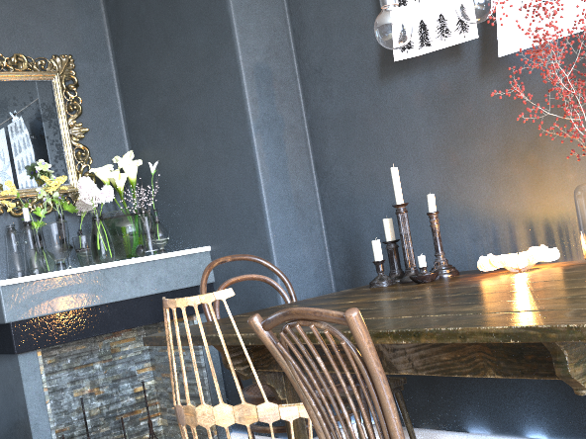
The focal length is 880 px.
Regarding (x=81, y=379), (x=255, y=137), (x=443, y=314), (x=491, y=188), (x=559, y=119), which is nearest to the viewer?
(x=443, y=314)

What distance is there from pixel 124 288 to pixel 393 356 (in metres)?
1.94

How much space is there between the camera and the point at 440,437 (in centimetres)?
346

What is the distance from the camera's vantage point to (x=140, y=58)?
4414mm

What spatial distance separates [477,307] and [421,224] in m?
1.50

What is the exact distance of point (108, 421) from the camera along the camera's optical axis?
4.33m

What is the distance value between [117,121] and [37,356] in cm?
145

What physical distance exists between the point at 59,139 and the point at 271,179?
123 cm

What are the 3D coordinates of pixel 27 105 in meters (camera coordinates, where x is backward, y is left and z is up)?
(-4.31, 1.27, 0.55)

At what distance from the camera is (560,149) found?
9.49ft

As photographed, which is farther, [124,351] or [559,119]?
[124,351]

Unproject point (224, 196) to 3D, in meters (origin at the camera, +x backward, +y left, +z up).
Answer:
(-3.98, 0.31, 0.10)

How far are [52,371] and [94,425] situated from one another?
34 centimetres

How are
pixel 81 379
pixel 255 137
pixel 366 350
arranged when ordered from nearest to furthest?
pixel 366 350 → pixel 255 137 → pixel 81 379

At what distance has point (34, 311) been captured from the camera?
361cm

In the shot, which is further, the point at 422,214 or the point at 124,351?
the point at 124,351

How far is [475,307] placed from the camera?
194 centimetres

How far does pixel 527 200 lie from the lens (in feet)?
9.92

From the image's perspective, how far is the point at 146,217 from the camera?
4167 millimetres

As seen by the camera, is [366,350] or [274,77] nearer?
[366,350]

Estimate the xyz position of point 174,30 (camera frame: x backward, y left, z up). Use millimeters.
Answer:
(-4127, 544, 875)

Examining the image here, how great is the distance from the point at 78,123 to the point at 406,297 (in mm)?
2519

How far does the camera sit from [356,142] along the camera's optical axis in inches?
145
